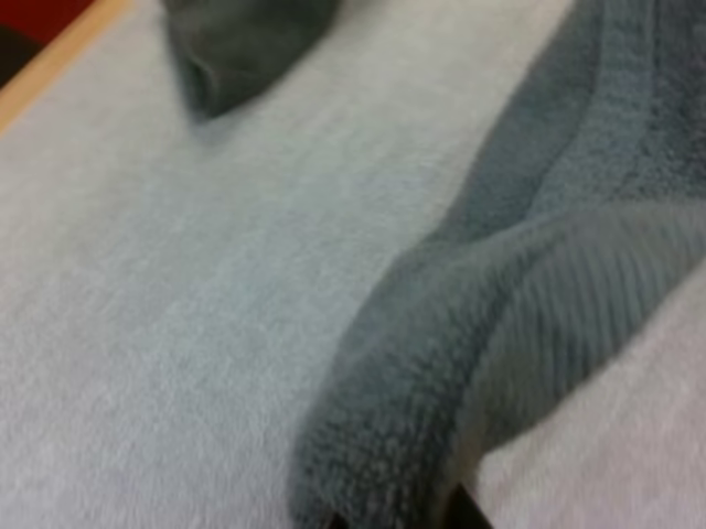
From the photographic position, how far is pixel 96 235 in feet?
1.461

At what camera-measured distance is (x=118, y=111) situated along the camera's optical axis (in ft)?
1.503

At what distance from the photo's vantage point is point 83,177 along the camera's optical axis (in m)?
0.454

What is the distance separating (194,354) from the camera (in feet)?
1.382

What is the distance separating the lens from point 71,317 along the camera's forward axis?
1.438 feet

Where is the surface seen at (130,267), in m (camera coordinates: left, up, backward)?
(0.153, 0.006, -0.438)

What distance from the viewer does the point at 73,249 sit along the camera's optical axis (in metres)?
0.446

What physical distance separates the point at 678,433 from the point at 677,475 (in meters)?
0.023

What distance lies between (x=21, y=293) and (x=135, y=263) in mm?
80

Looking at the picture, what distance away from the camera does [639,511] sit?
369 mm

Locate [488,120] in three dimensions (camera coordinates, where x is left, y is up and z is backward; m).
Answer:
(-0.075, 0.096, -0.416)

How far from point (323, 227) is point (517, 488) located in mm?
192

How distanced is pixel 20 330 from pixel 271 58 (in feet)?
0.795

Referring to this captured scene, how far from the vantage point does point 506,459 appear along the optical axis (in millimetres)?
384

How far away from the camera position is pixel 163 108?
17.84 inches

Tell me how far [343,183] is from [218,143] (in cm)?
8.9

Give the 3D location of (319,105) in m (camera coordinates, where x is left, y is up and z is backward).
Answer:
(0.030, 0.111, -0.436)

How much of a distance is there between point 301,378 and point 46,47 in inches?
11.69
